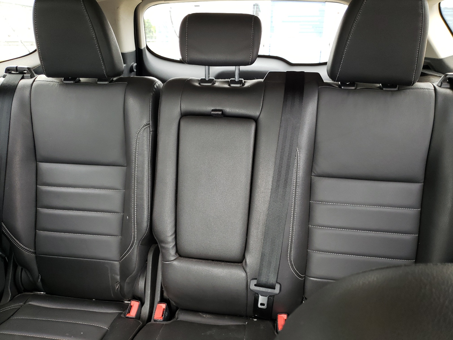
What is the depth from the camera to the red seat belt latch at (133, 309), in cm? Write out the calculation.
Edge pixels: (134, 300), (132, 318)
Actual size across the line of sight ≈ 4.7 cm
Size in the image = sqrt((134 - 132)^2 + (318 - 300)^2) = 18 px
Focal length ≈ 340 px
Distance = focal length * actual size / size in the image = 340 * 4.7 / 18 = 88.8 cm
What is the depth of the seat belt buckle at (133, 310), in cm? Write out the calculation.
Edge pixels: (135, 300), (131, 318)
Actual size across the line of sight ≈ 4.8 cm
Size in the image = sqrt((135 - 131)^2 + (318 - 300)^2) = 18 px
Distance = focal length * actual size / size in the image = 340 * 4.8 / 18 = 90.7 cm
